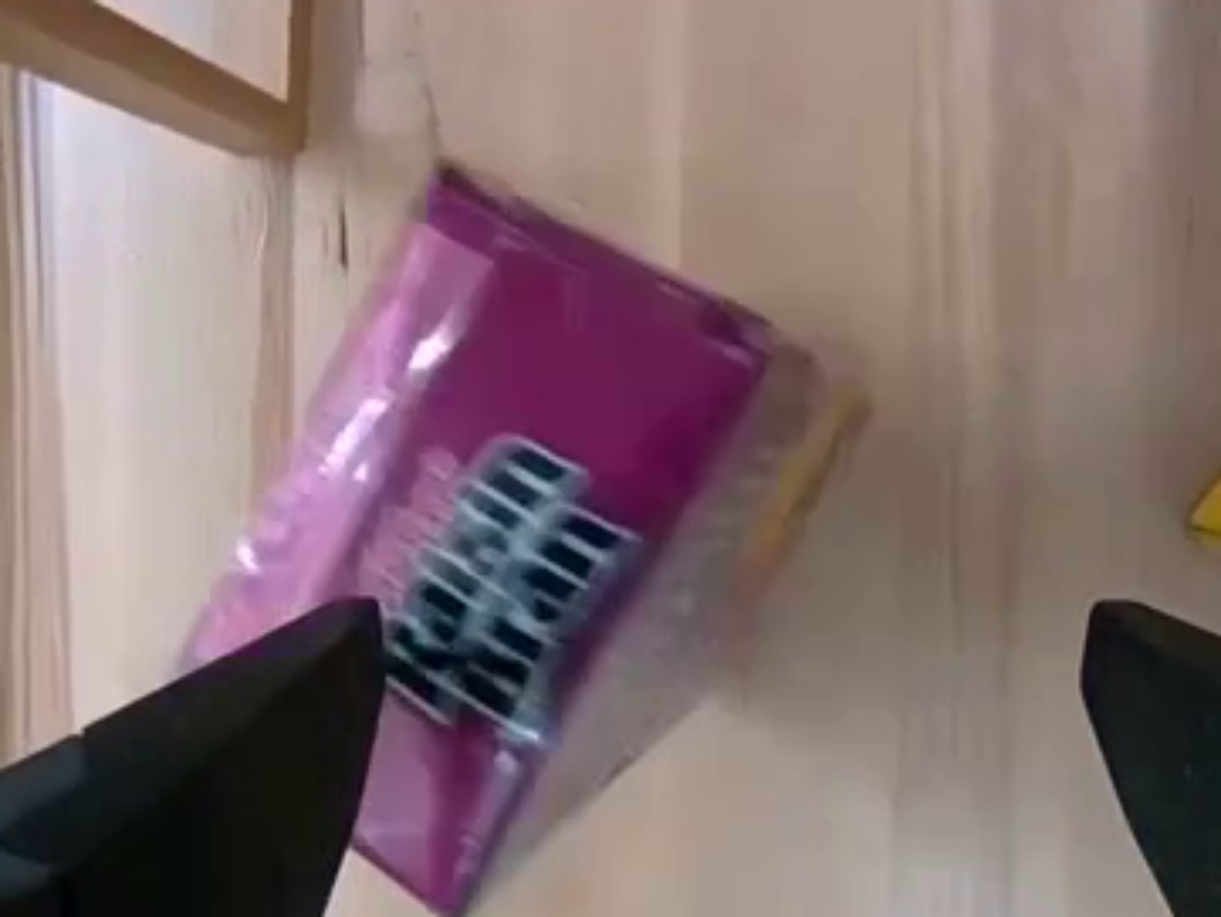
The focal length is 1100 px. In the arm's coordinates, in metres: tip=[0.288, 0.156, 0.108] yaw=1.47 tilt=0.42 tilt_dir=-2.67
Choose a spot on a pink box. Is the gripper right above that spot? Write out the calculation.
Pink box: pixel (525, 536)
Spot straight below the gripper: (839, 553)
Gap right in the image ≈ -0.022 m
Gap up in the image ≈ 0.012 m
Image right, in the arm's axes = (cos(yaw), sin(yaw)) = (cos(1.47), sin(1.47)) = (0.101, 0.995)
Image up, in the arm's axes = (-sin(yaw), cos(yaw)) = (-0.995, 0.101)
Move = gap right × image right + gap up × image up = -0.022 × (0.101, 0.995) + 0.012 × (-0.995, 0.101) = (-0.014, -0.021) m
New position = tip + move = (0.288, 0.156) + (-0.014, -0.021) = (0.274, 0.135) m
Length of the move = √((-0.014)² + (-0.021)²) = 0.025 m
Lined up (within 0.02 m)? 0.025 ≥ 0.02, so no
